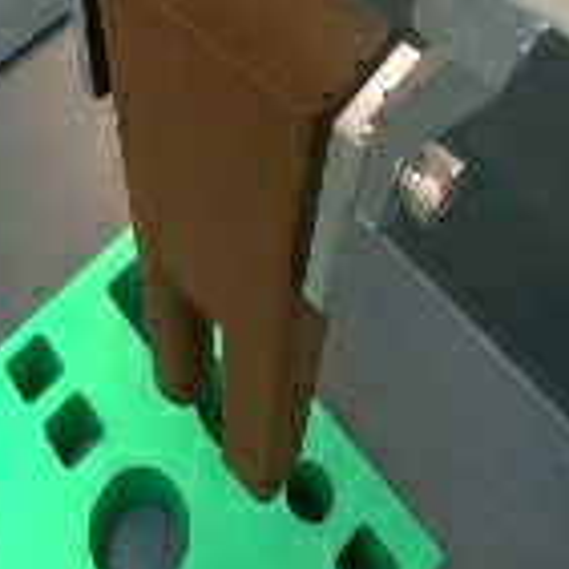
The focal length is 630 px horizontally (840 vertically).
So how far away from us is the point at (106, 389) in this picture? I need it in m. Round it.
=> I'd say 0.36 m.
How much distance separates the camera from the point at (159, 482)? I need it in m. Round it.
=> Estimated at 0.35 m.
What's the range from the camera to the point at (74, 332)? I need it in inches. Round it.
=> I'd estimate 15 in.
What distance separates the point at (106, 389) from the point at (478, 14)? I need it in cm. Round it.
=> My estimate is 31 cm.
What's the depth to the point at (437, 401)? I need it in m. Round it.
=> Estimated at 0.44 m.
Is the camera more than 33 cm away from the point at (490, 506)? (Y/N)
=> Y
